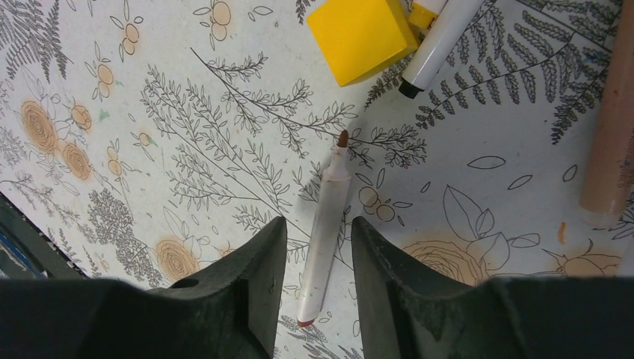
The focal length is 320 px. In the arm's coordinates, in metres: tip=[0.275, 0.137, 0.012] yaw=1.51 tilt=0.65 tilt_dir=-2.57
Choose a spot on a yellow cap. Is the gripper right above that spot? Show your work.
Yellow cap: pixel (421, 16)
Where the gripper would land: (322, 219)
Error right in the picture ≈ 0.038 m
Error up in the picture ≈ 0.083 m
Picture right, in the arm's axes = (cos(yaw), sin(yaw)) = (cos(1.51), sin(1.51)) = (0.061, 0.998)
Picture up, in the arm's axes = (-sin(yaw), cos(yaw)) = (-0.998, 0.061)
Move = error right × picture right + error up × picture up = 0.038 × (0.061, 0.998) + 0.083 × (-0.998, 0.061) = (-0.081, 0.043) m
New position = tip + move = (0.275, 0.137) + (-0.081, 0.043) = (0.194, 0.180) m
Length of the move = √((-0.081)² + 0.043²) = 0.092 m
Lined up (within 0.02 m)? 0.092 ≥ 0.02, so no
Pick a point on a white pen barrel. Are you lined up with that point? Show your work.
White pen barrel: pixel (333, 191)
Where the gripper would land: (322, 219)
Error right in the picture ≈ 0.007 m
Error up in the picture ≈ 0.015 m
Picture right, in the arm's axes = (cos(yaw), sin(yaw)) = (cos(1.51), sin(1.51)) = (0.061, 0.998)
Picture up, in the arm's axes = (-sin(yaw), cos(yaw)) = (-0.998, 0.061)
Move = error right × picture right + error up × picture up = 0.007 × (0.061, 0.998) + 0.015 × (-0.998, 0.061) = (-0.015, 0.008) m
New position = tip + move = (0.275, 0.137) + (-0.015, 0.008) = (0.260, 0.145) m
Length of the move = √((-0.015)² + 0.008²) = 0.017 m
Lined up (within 0.02 m)? 0.017 < 0.02, so yes
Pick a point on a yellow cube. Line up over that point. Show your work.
Yellow cube: pixel (359, 28)
Where the gripper would land: (322, 219)
Error right in the picture ≈ 0.022 m
Error up in the picture ≈ 0.079 m
Picture right, in the arm's axes = (cos(yaw), sin(yaw)) = (cos(1.51), sin(1.51)) = (0.061, 0.998)
Picture up, in the arm's axes = (-sin(yaw), cos(yaw)) = (-0.998, 0.061)
Move = error right × picture right + error up × picture up = 0.022 × (0.061, 0.998) + 0.079 × (-0.998, 0.061) = (-0.077, 0.027) m
New position = tip + move = (0.275, 0.137) + (-0.077, 0.027) = (0.198, 0.164) m
Length of the move = √((-0.077)² + 0.027²) = 0.082 m
Lined up already (within 0.02 m)? 0.082 ≥ 0.02, so no
